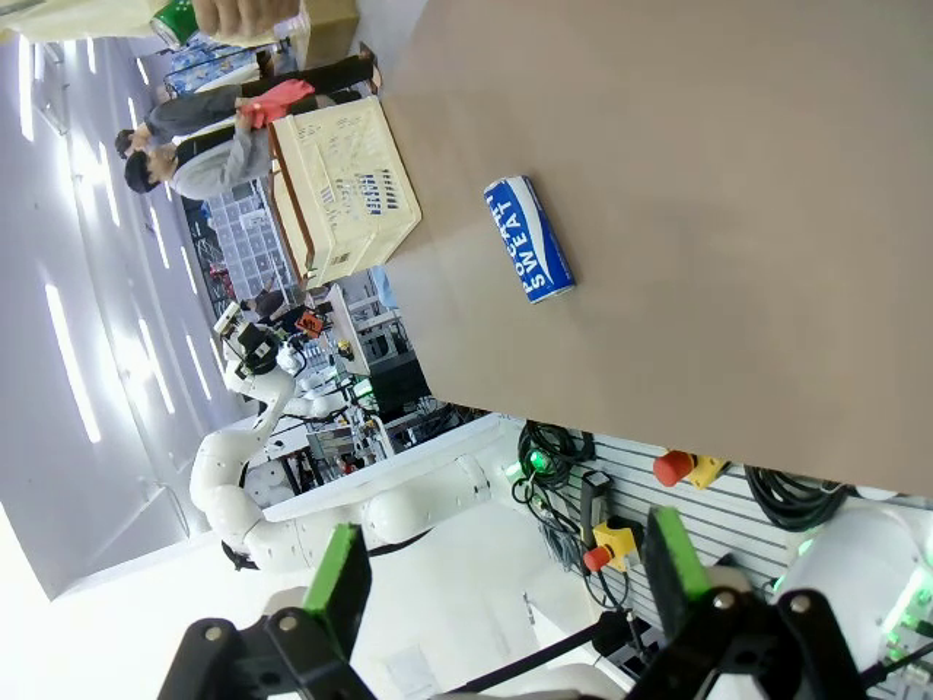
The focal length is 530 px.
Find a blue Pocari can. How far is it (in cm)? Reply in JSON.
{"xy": [545, 276], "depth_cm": 51.0}
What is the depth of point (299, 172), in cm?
76.2
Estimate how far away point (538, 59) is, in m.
0.43
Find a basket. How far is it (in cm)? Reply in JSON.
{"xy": [344, 204], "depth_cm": 79.4}
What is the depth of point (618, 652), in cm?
125.1
